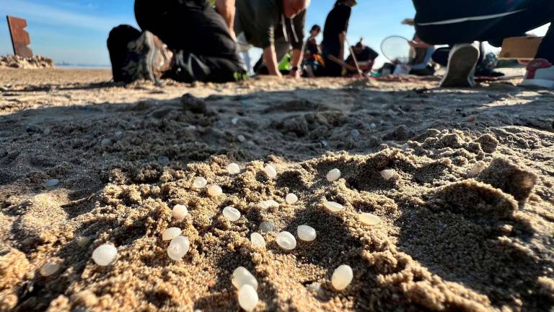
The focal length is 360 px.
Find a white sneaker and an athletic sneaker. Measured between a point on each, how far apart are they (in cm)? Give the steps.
White sneaker: pixel (462, 66), depth: about 145.0 cm
Athletic sneaker: pixel (146, 58), depth: about 157.0 cm
Offset across the image: about 132.6 cm
Depth offset = 157.0 - 145.0 = 12.0 cm
Straight-line distance = sqrt(offset across the image^2 + depth offset^2) = sqrt(132.6^2 + 12.0^2) = 133.1 cm
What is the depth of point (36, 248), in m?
0.531
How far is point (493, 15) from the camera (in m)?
1.321
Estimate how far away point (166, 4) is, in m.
1.589
